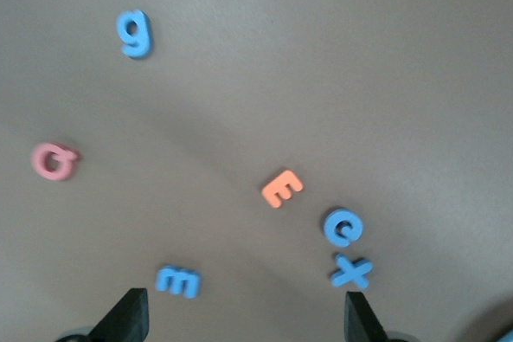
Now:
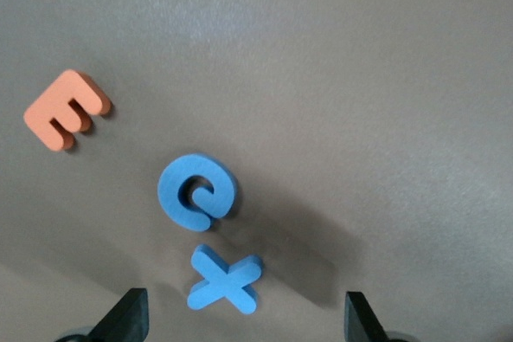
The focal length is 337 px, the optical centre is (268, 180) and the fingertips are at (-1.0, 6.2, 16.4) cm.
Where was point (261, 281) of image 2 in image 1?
[371, 272]
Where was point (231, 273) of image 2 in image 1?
[356, 267]
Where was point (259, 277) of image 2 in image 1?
[370, 270]
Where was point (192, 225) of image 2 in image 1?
[339, 244]
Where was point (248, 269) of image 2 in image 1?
[366, 266]
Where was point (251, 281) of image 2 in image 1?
[366, 272]
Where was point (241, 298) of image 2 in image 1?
[360, 280]
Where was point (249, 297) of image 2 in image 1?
[364, 280]
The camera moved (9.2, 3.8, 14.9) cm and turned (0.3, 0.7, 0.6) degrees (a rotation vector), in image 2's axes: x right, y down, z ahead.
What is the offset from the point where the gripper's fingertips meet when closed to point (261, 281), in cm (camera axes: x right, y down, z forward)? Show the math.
Same point in image 1: (371, 272)
Lens distortion: small
With the camera's turn undone = (371, 272) rotated by (-0.3, -0.7, -0.6) degrees = (368, 272)
Parallax in x = 368 − 261 = 107 px
Pixels from centre = 368 − 268 = 100 px
Depth = (focal length × move right − pixels from centre × move ahead) ÷ parallax = (337 × 9.2 − 100 × 14.9) ÷ 107 = (3100.4 − 1490) ÷ 107 = 1610.4 ÷ 107 = 15.1 cm
Right of the camera = (x − centre x) × depth ÷ focal length = (261 − 268) × 15.1 ÷ 337 = -0.3 cm
Down from the camera = (y − centre y) × depth ÷ focal length = (281 − 180) × 15.1 ÷ 337 = 4.5 cm
From the fingertips = (right, down, depth) − fingertips = (-0.3, 4.5, 15.1) − (-1.0, 6.2, 16.4) = (0.7, -1.7, -1.3) cm
Is that point where the fingertips would close? no
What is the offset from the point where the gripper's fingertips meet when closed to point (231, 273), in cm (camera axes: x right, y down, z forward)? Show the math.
Same point in image 1: (356, 267)
Lens distortion: small
With the camera's turn undone = (356, 267) rotated by (-0.3, -0.7, -0.6) degrees = (353, 268)
Parallax in x = 353 − 231 = 122 px
Pixels from centre = 353 − 268 = 85 px
Depth = (focal length × move right − pixels from centre × move ahead) ÷ parallax = (337 × 9.2 − 85 × 14.9) ÷ 122 = (3100.4 − 1266.5) ÷ 122 = 1833.9 ÷ 122 = 15.0 cm
Right of the camera = (x − centre x) × depth ÷ focal length = (231 − 268) × 15.0 ÷ 337 = -1.6 cm
Down from the camera = (y − centre y) × depth ÷ focal length = (273 − 180) × 15.0 ÷ 337 = 4.1 cm
From the fingertips = (right, down, depth) − fingertips = (-1.6, 4.1, 15.0) − (-1.0, 6.2, 16.4) = (-0.6, -2.1, -1.4) cm
Is that point where the fingertips would close? no
